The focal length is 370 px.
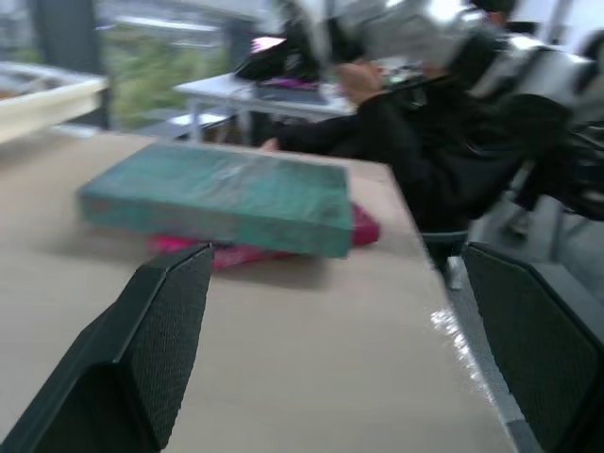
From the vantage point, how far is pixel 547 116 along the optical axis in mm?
332

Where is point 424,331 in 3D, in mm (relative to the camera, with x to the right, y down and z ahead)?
(97, 83, 294)

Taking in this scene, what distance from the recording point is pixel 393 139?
2.689ft

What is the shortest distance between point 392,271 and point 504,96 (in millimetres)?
192

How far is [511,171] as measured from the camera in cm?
84.3

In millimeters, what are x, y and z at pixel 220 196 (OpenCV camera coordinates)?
(-73, -28, 336)

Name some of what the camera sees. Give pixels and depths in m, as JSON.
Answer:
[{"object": "pink book", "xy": [240, 255], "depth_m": 0.339}, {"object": "dark-clothed person", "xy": [415, 142], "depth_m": 0.841}]

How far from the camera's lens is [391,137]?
818 mm

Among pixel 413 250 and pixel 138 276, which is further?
pixel 413 250

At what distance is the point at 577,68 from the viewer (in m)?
0.313

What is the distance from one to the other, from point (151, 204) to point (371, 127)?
60.7 centimetres

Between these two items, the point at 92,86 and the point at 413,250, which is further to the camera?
the point at 92,86

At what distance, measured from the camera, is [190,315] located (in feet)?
0.273

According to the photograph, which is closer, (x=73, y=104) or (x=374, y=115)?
(x=73, y=104)

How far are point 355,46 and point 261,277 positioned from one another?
0.811 ft

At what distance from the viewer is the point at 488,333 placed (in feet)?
0.288

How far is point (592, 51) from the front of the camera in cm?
32.9

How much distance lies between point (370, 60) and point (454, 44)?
0.084 meters
